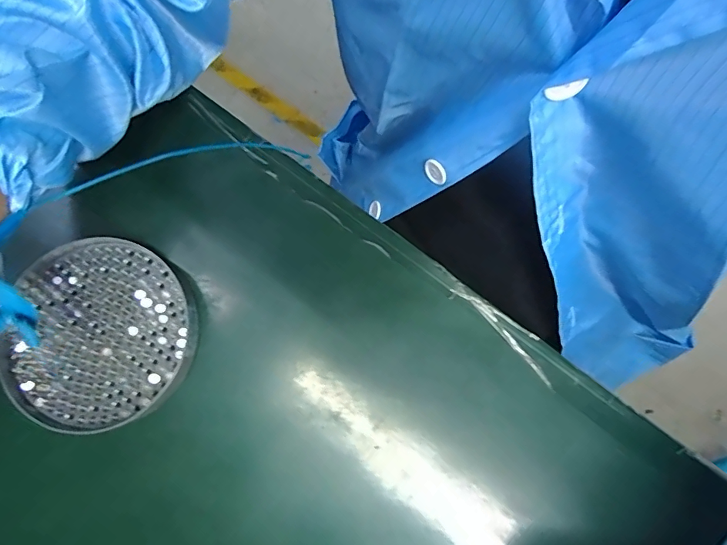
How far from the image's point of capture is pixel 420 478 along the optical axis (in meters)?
0.264

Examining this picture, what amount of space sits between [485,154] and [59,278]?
0.282 m

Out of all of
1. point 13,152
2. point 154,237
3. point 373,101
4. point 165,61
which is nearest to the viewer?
point 13,152

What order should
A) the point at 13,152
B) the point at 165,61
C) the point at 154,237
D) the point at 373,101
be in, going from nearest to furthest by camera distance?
the point at 13,152 → the point at 165,61 → the point at 154,237 → the point at 373,101

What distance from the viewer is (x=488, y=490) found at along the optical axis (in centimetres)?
26.3

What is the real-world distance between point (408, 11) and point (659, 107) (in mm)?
131

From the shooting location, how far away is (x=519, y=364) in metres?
0.280

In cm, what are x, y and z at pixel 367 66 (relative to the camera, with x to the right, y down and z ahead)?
(0.3, -14.6, 31.5)

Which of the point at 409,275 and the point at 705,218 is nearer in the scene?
the point at 705,218

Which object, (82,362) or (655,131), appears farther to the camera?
(82,362)

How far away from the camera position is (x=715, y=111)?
0.185 m

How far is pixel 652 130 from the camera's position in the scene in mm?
209

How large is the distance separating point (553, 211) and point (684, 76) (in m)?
0.108

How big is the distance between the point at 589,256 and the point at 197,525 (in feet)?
1.072

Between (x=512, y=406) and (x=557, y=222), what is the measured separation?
0.122 metres

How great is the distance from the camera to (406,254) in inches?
11.51

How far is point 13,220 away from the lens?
207mm

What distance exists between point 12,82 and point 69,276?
12.1 cm

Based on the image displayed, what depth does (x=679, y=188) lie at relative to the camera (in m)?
0.214

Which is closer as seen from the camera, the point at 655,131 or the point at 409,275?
the point at 655,131

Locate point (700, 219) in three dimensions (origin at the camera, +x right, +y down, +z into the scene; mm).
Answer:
(157, -25, 215)

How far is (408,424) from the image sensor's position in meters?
0.270

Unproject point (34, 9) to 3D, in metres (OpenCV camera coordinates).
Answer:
(-0.162, -0.129, 0.208)
